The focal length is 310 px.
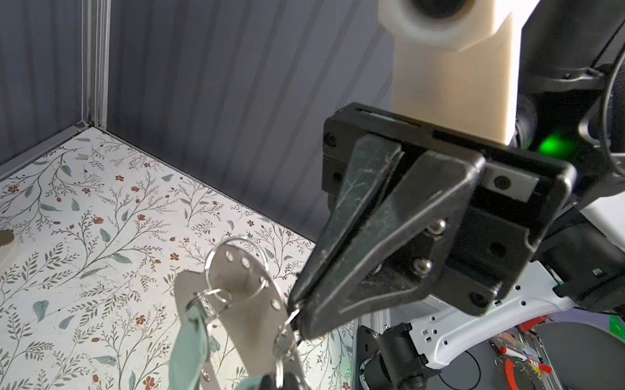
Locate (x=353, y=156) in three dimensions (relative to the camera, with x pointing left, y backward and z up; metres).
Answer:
(-0.016, -0.138, 0.015)

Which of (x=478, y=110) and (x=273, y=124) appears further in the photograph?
(x=273, y=124)

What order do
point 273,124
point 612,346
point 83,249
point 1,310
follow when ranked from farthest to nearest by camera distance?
point 612,346, point 273,124, point 83,249, point 1,310

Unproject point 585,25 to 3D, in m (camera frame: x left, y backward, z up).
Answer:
(-0.126, -0.169, 0.074)

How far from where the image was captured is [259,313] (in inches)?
4.21

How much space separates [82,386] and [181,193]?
0.39 m

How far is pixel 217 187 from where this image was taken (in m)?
0.79

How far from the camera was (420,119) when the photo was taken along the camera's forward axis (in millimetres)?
154

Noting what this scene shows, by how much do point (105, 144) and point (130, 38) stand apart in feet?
0.72

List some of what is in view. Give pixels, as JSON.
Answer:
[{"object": "keyring", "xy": [249, 304]}]

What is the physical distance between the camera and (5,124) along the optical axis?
51.2 centimetres

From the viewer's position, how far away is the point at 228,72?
2.094 feet

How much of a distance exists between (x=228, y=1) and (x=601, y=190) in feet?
1.92

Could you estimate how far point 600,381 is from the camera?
3.155ft

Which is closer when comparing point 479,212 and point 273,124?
point 479,212

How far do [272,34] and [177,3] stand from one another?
7.51 inches

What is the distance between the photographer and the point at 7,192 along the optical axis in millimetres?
484

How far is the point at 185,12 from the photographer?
0.59m
